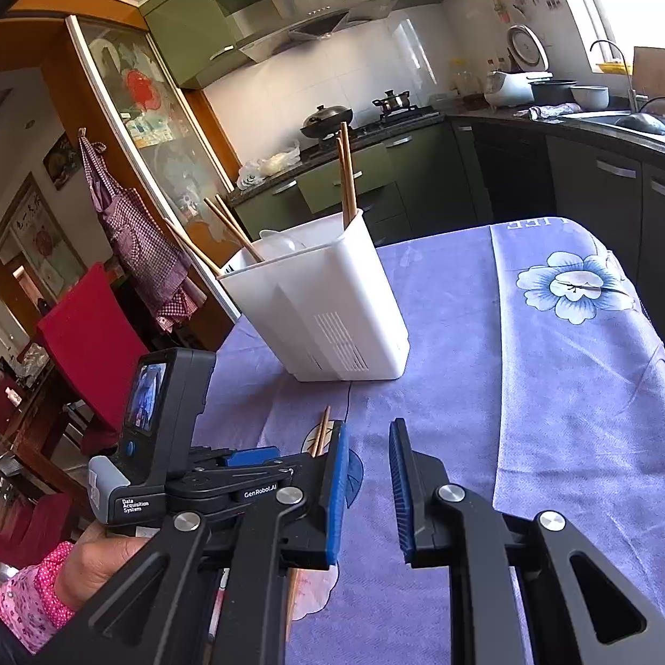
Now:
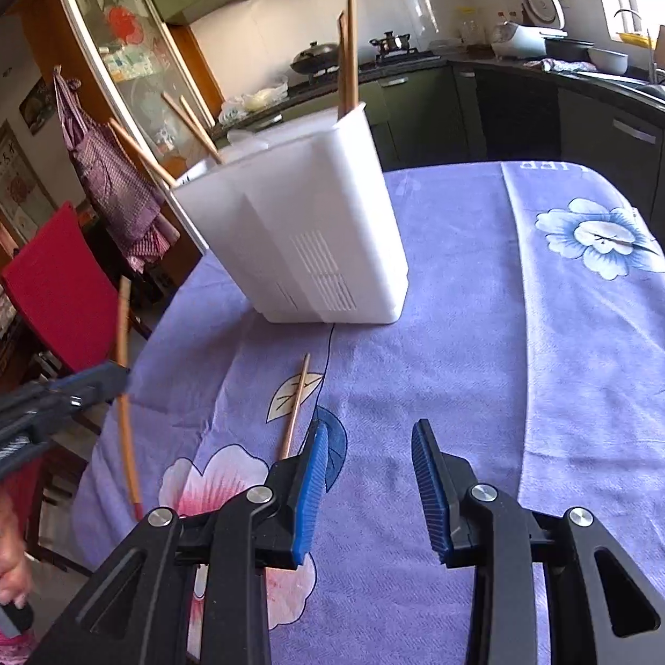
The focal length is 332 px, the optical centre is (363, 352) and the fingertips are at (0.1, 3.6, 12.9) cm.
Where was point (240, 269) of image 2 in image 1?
[275, 340]
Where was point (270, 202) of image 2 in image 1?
[298, 291]
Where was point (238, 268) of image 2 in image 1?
[273, 338]
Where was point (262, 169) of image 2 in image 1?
[290, 267]
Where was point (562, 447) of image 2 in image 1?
[529, 464]
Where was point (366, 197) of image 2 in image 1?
[368, 287]
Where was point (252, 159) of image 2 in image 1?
[283, 260]
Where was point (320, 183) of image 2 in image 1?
[333, 278]
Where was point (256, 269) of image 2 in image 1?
[288, 340]
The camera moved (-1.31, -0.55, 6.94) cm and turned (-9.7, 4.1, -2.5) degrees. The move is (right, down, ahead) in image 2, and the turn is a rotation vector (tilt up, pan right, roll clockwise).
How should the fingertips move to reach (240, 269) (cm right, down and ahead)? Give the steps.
In image 1: (275, 340)
Lens distortion: small
Without the rotation = (275, 340) rotated by (9.7, -4.1, 2.5) degrees = (249, 277)
Parallax in x = 249 - 240 = 9 px, too small to triangulate
Depth ~ 24.8 cm
Right of the camera ~ -9.9 cm
Down from the camera ~ -6.7 cm
From the fingertips = (right, down, depth) - fingertips = (-9.9, -6.7, 24.8) - (0.1, 3.6, 12.9) = (-10.0, -10.3, 11.9) cm
Between the fingers? no
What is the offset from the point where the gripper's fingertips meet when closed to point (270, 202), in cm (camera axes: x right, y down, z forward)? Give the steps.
In image 1: (298, 291)
Lens distortion: too large to triangulate
Depth ~ 18.2 cm
Right of the camera ~ -5.7 cm
Down from the camera ~ -9.2 cm
From the fingertips = (right, down, depth) - fingertips = (-5.7, -9.2, 18.2) - (0.1, 3.6, 12.9) = (-5.8, -12.8, 5.3) cm
Between the fingers? no
